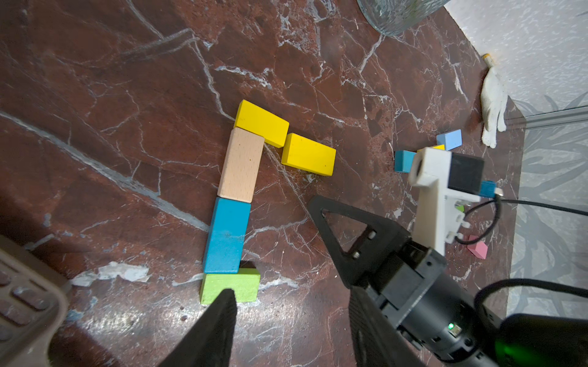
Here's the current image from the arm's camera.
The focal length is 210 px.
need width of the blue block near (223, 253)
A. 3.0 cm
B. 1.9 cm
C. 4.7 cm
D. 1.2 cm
A. 3.0 cm
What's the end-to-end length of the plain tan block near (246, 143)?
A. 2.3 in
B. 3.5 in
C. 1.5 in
A. 2.3 in
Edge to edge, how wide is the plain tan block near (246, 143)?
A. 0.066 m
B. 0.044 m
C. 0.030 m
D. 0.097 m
C. 0.030 m
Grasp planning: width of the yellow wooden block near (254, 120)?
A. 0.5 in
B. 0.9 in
B. 0.9 in
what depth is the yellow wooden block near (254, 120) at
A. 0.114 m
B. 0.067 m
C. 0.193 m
C. 0.193 m
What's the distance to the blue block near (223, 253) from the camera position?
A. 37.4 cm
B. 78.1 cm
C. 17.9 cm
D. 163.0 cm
C. 17.9 cm
